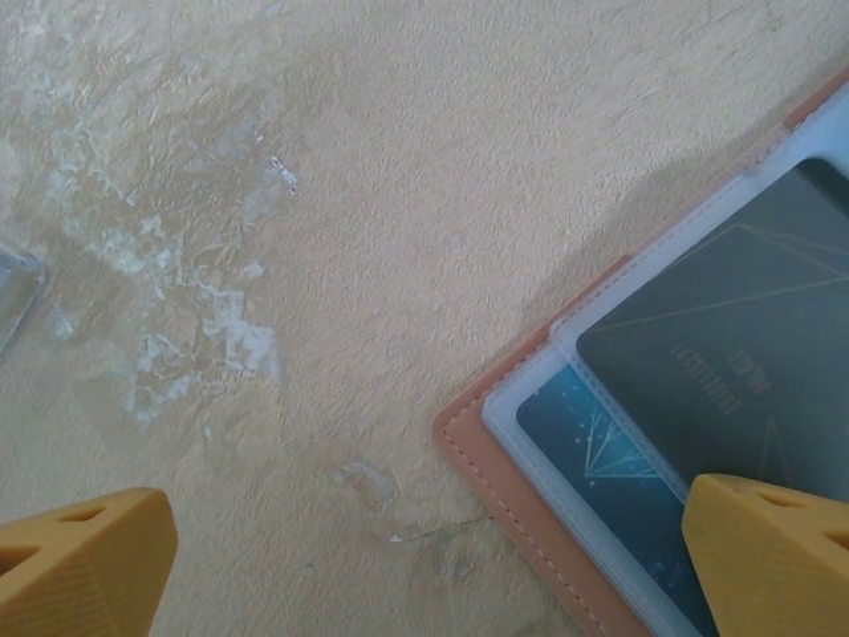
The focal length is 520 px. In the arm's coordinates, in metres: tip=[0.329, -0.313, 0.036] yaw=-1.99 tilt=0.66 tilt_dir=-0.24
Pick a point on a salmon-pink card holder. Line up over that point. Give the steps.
Salmon-pink card holder: pixel (466, 449)
Where the gripper would land: (435, 489)
Error right in the image: about 0.007 m
Error up in the image: about 0.009 m
Image right, in the arm's axes = (cos(yaw), sin(yaw)) = (cos(-1.99), sin(-1.99)) = (-0.407, -0.913)
Image up, in the arm's axes = (-sin(yaw), cos(yaw)) = (0.913, -0.407)
Move = error right * image right + error up * image up = 0.007 * (-0.407, -0.913) + 0.009 * (0.913, -0.407) = (0.005, -0.010) m
New position = tip + move = (0.329, -0.313) + (0.005, -0.010) = (0.334, -0.323) m
Distance to move = sqrt(0.005^2 + (-0.010)^2) = 0.011 m
Lined up before moving (within 0.02 m)? 0.011 < 0.02, so yes
